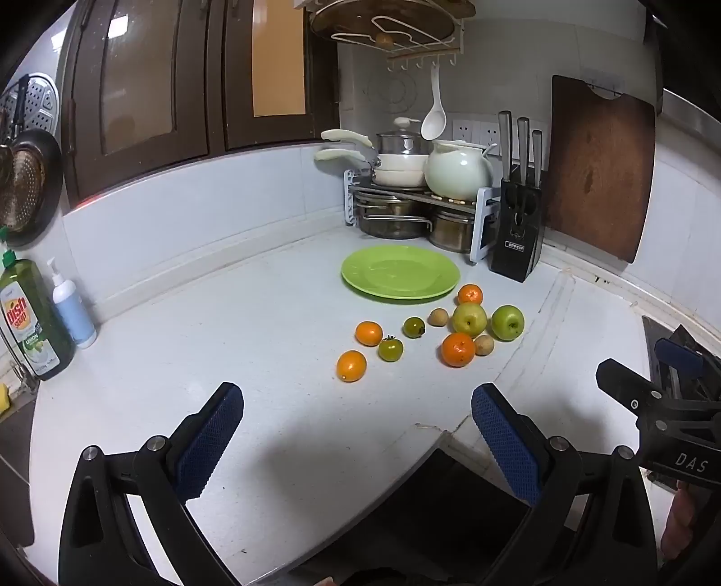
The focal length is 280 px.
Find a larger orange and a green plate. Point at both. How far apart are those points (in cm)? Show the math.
Larger orange: at (456, 349), depth ≈ 30.6 cm
Green plate: at (391, 271), depth ≈ 53.1 cm
Offset across the image ≈ 12.7 cm
Depth offset = 53.1 − 30.6 = 22.5 cm
Straight-line distance = √(offset across the image² + depth offset²) = √(12.7² + 22.5²) = 25.8 cm
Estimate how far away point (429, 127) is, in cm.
56.2
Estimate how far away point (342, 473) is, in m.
0.213
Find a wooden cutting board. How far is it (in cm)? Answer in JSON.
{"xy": [577, 184], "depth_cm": 43.0}
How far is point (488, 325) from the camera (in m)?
0.386
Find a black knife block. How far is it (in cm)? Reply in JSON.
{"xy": [522, 212], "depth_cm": 43.0}
